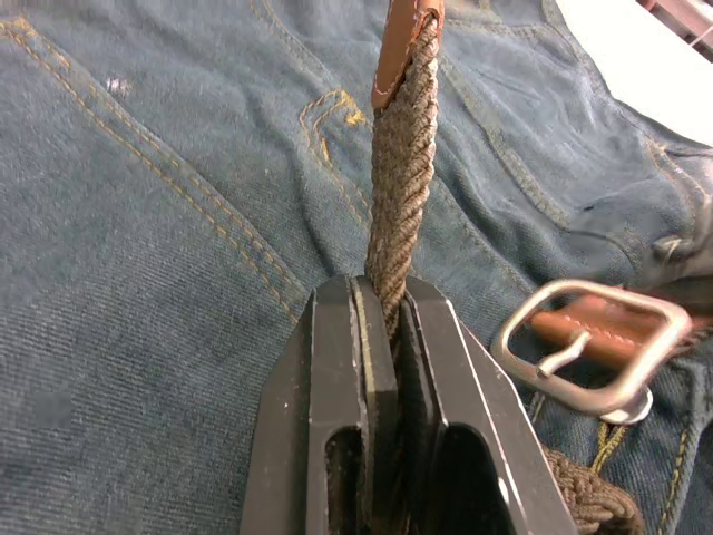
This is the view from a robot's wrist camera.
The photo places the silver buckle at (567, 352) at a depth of 125 millimeters.
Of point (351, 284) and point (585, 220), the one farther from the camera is point (585, 220).
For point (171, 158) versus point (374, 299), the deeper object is point (171, 158).
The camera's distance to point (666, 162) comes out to 264 millimeters.
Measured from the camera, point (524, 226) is 189 millimeters away.
